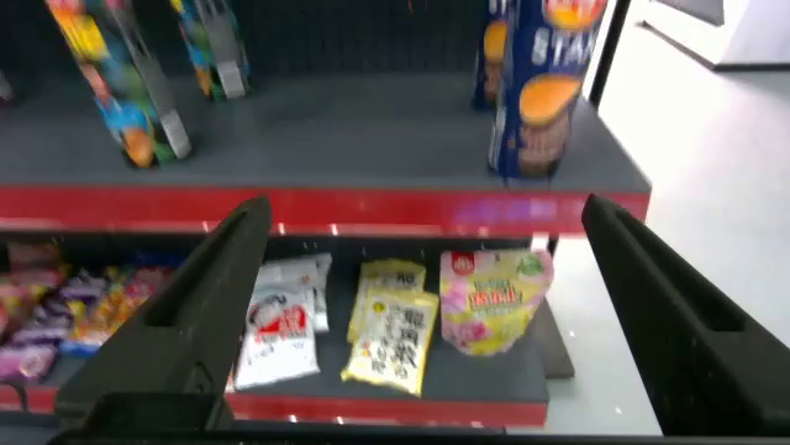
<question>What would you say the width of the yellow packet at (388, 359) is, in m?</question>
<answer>around 0.122 meters</answer>
